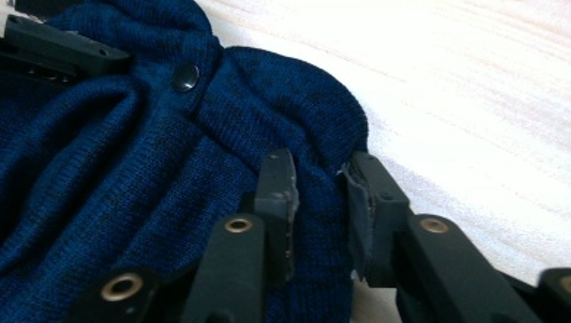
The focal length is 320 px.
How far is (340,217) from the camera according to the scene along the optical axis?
8.5 centimetres

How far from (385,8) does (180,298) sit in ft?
0.464

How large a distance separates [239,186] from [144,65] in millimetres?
59

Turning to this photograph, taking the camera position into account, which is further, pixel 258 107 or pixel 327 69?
pixel 327 69

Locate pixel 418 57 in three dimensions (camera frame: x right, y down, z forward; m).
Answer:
(0.056, -0.044, 0.132)

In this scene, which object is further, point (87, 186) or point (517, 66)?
point (517, 66)

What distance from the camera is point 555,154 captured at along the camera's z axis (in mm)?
111

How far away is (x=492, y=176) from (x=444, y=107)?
0.031 metres

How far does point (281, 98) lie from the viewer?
9.2 cm

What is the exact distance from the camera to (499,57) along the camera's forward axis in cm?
12.5

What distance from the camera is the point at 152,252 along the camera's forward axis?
0.087m

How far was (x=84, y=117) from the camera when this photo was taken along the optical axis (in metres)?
0.102

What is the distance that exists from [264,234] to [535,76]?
0.125m

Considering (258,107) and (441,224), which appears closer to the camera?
(441,224)

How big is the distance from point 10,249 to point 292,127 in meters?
0.086

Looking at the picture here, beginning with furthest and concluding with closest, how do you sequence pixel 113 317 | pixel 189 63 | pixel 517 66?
pixel 517 66, pixel 189 63, pixel 113 317

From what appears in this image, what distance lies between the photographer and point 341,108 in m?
0.090

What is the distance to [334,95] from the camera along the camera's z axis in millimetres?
90

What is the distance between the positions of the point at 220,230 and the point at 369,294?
64mm

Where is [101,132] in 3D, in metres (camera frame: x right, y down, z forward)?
(-0.054, -0.009, 0.094)

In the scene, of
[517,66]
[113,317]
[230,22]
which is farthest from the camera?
[230,22]

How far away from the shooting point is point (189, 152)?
0.095 m

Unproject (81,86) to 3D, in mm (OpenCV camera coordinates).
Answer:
(-64, -24, 100)
